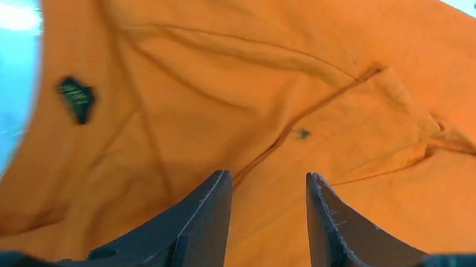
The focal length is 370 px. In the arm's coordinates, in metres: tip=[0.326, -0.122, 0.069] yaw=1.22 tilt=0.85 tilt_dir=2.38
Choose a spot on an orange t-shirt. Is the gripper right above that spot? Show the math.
Orange t-shirt: pixel (237, 48)
Spot straight below the gripper: (232, 158)
Offset right in the picture ≈ 0.001 m
Offset up in the picture ≈ 0.057 m
Picture right, in the arm's axes = (cos(yaw), sin(yaw)) = (cos(1.22), sin(1.22)) = (0.344, 0.939)
Picture up, in the arm's axes = (-sin(yaw), cos(yaw)) = (-0.939, 0.344)
Move = offset right × picture right + offset up × picture up = 0.001 × (0.344, 0.939) + 0.057 × (-0.939, 0.344) = (-0.053, 0.021) m
Goal = tip + move = (0.326, -0.122) + (-0.053, 0.021) = (0.273, -0.101) m
Distance to move = √((-0.053)² + 0.021²) = 0.057 m
Lined up (within 0.02 m)? 0.057 ≥ 0.02, so no
